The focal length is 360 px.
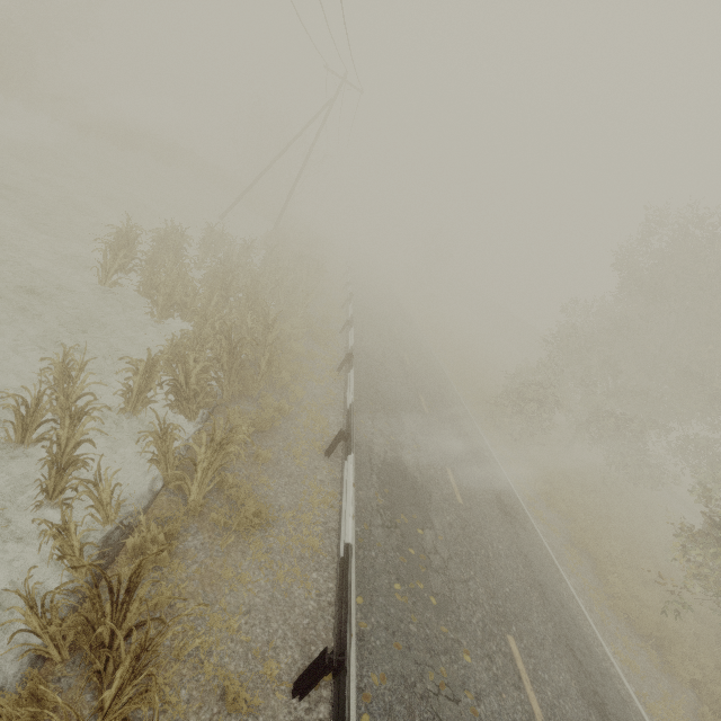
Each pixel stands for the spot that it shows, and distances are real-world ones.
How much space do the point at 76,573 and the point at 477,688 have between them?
6299 millimetres

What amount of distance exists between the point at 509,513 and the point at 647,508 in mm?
15829

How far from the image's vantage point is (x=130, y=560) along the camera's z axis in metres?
5.08

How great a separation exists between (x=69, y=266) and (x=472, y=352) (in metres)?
32.1

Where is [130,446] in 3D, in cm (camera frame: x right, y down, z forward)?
(-459, 172, 718)

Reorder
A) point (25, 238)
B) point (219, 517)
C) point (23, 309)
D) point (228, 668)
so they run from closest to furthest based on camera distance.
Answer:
point (228, 668) → point (219, 517) → point (23, 309) → point (25, 238)

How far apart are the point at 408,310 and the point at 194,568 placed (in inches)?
1319

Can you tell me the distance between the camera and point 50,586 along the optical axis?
4707 mm

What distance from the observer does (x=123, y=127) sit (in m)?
28.1

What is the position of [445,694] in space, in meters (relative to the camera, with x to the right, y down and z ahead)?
(1.32, 5.18, 5.59)

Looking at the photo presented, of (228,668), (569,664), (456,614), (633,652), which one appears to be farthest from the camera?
(633,652)

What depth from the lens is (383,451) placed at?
1075cm

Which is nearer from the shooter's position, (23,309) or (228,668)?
(228,668)

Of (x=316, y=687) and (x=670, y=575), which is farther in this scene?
(x=670, y=575)

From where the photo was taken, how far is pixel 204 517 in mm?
6148

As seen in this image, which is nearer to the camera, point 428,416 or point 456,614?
point 456,614

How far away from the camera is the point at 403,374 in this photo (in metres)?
17.8

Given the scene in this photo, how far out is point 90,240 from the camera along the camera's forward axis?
13.4 meters

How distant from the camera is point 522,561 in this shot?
9805mm

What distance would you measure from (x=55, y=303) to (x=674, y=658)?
1900cm

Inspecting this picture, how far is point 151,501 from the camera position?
610 centimetres

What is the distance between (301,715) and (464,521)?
639 cm
